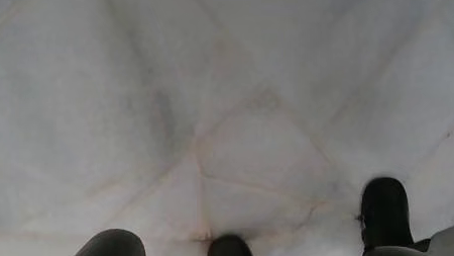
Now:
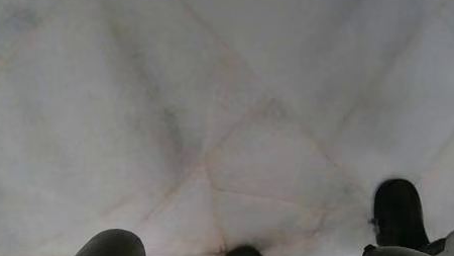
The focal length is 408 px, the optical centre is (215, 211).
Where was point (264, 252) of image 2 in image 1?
[250, 242]
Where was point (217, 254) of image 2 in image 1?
[202, 241]
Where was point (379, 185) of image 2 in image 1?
[368, 182]
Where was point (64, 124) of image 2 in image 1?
[53, 100]
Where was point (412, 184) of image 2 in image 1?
[400, 183]
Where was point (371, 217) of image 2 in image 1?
[358, 213]
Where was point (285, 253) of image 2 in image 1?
[270, 244]
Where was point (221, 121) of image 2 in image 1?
[214, 108]
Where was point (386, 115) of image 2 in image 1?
[380, 113]
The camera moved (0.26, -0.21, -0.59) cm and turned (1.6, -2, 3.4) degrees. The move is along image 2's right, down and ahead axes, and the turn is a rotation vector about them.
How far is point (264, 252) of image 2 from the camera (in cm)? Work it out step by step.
Match in image 1: (250, 242)
Lens distortion: small
Corrected for the turn = (250, 242) rotated by (-1.6, 2, -3.4) degrees = (267, 251)
Shift in x = 267 - 264 = 3 px, too small to triangulate
Estimated depth ≈ 63.3 cm
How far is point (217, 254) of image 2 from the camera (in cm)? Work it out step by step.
Match in image 1: (202, 241)
Lens distortion: small
Corrected for the turn = (202, 241) rotated by (-1.6, 2, -3.4) degrees = (218, 253)
Shift in x = 218 - 217 = 1 px, too small to triangulate
Estimated depth ≈ 63.1 cm
